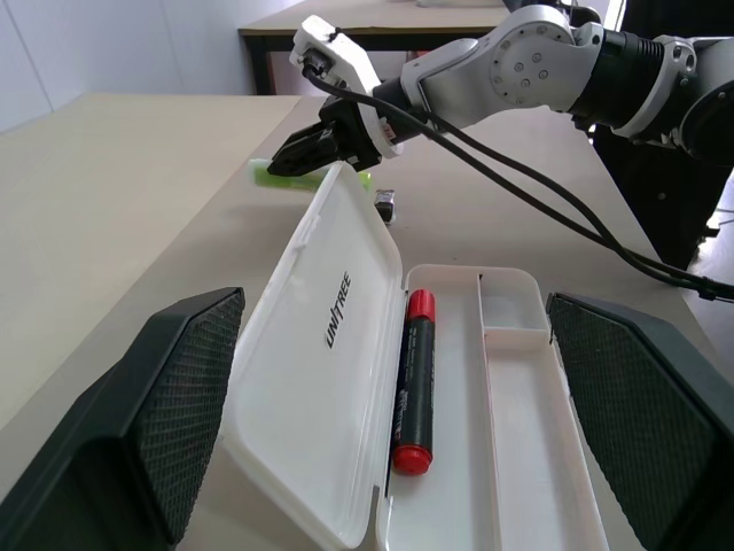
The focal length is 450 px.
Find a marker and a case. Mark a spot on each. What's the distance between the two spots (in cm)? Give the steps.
Marker: at (411, 419), depth ≈ 20.5 cm
Case: at (506, 484), depth ≈ 19.2 cm
Offset across the image ≈ 4.7 cm
Depth offset = 20.5 - 19.2 = 1.3 cm
Total distance = √(offset across the image² + depth offset²) = √(4.7² + 1.3²) = 4.9 cm
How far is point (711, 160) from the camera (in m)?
0.273
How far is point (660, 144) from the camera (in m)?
0.298
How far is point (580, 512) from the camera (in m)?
0.180
